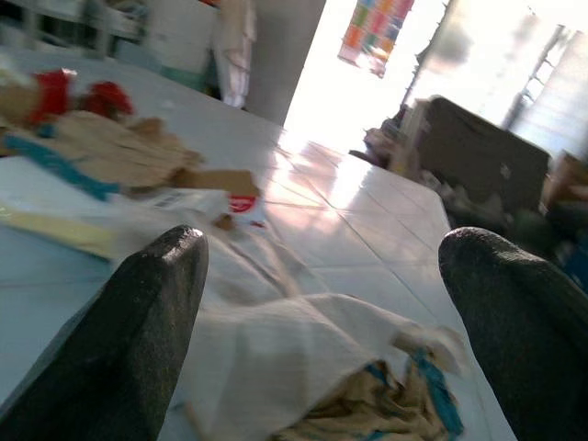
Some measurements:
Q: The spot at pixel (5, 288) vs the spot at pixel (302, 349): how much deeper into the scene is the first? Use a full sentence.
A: The camera's distance to the spot at pixel (5, 288) is greater than its distance to the spot at pixel (302, 349) by 0.040 m.
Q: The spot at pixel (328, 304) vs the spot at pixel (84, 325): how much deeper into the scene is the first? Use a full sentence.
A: The camera's distance to the spot at pixel (328, 304) is greater than its distance to the spot at pixel (84, 325) by 0.104 m.
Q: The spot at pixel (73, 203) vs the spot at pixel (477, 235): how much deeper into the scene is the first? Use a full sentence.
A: The camera's distance to the spot at pixel (73, 203) is greater than its distance to the spot at pixel (477, 235) by 0.149 m.
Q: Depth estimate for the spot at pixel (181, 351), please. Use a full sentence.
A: From where the picture was taken, the spot at pixel (181, 351) is about 0.083 m away.
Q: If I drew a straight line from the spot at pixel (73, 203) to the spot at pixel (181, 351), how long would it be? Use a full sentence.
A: In the real scene, the spot at pixel (73, 203) and the spot at pixel (181, 351) are separated by 0.202 m, point to point.
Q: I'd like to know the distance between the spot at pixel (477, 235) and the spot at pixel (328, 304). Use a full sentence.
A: The distance of the spot at pixel (477, 235) from the spot at pixel (328, 304) is about 0.087 m.
